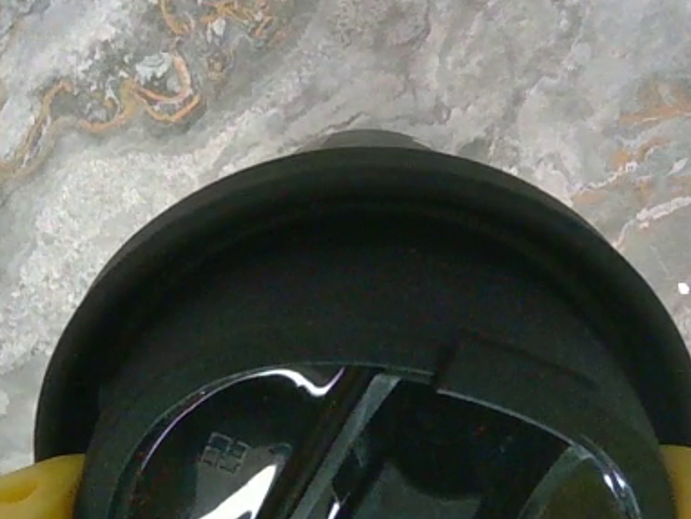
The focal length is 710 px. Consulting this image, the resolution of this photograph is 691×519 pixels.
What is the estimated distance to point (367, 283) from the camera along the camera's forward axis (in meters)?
0.079

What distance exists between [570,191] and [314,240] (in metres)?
0.152

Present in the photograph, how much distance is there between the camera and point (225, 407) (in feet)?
0.273

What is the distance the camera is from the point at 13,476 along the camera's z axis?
8.7 centimetres

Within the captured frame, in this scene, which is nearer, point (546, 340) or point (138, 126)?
point (546, 340)

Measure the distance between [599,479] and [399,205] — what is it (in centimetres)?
4.0

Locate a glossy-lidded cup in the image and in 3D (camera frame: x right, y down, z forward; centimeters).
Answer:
(365, 385), at (0.2, 1.4, 7.9)

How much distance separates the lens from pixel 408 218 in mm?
89

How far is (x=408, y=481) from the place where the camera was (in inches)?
3.37

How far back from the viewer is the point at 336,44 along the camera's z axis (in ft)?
0.683

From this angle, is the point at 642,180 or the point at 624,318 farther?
the point at 642,180

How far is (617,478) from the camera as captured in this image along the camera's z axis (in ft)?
0.260

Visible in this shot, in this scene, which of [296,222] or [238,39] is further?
[238,39]

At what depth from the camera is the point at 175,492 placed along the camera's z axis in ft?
0.283

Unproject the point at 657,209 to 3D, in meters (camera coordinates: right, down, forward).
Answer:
(0.098, -0.016, 0.218)

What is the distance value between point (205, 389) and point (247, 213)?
0.074ft

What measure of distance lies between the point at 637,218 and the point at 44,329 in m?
0.196

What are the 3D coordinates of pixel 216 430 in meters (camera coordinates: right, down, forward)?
(-0.015, 0.020, 0.084)
